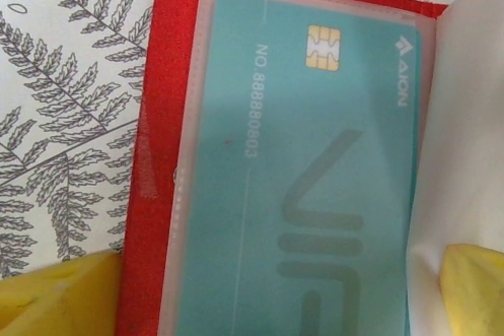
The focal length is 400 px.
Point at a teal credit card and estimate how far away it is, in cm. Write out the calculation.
Location: (294, 267)
Edges: (193, 179), (412, 189)
Apparent size = sqrt((412 - 193)^2 + (189 - 179)^2) = 219 px
True size: about 5.2 cm
Depth = focal length * true size / apparent size = 400 * 5.2 / 219 = 9.5 cm
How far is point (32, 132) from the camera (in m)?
0.100
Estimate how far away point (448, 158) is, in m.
0.095
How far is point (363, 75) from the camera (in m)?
0.098
